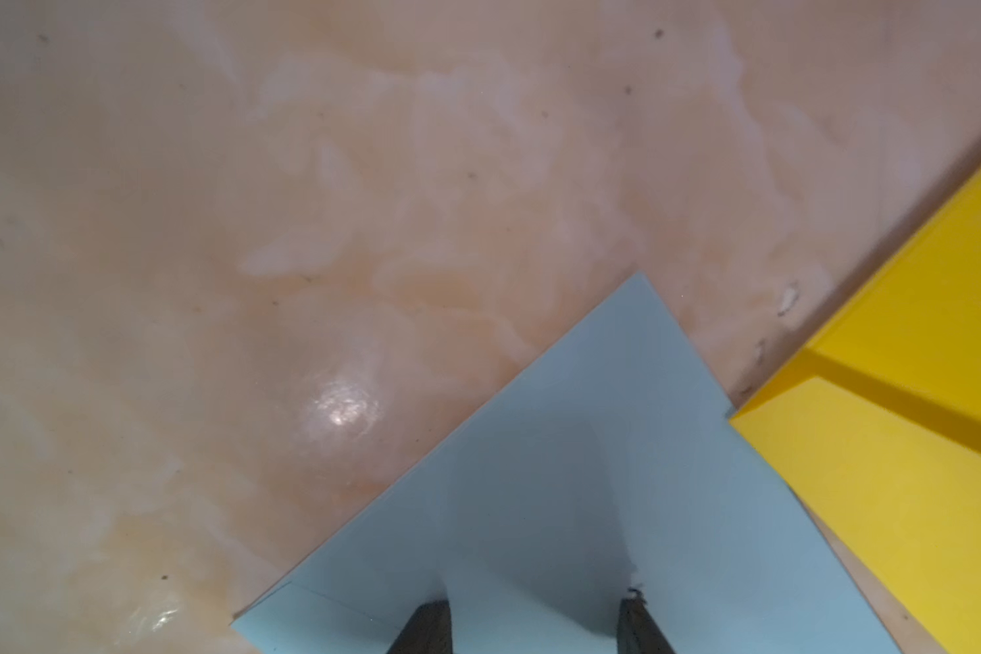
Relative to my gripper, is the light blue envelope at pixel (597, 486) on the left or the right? Right
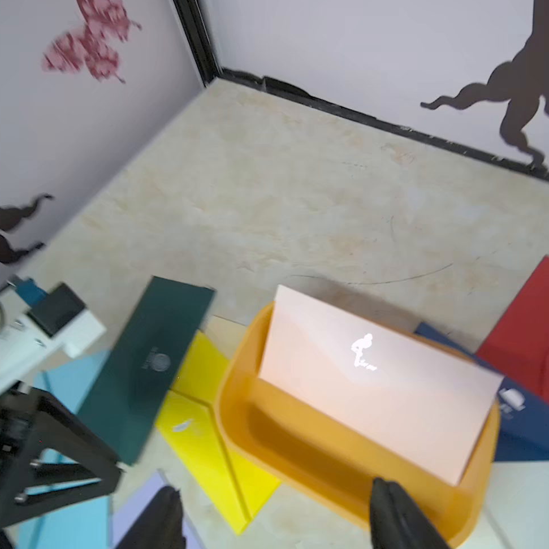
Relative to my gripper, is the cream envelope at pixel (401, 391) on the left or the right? Right
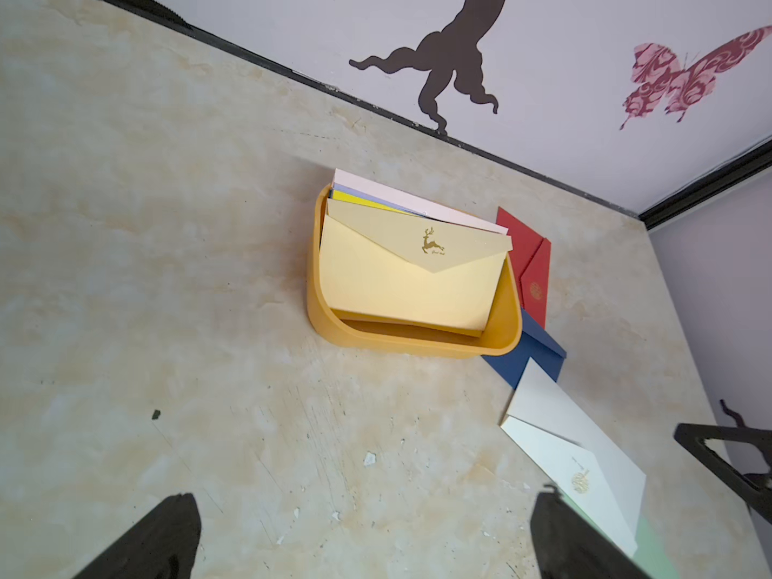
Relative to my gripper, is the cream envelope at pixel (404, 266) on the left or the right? Right
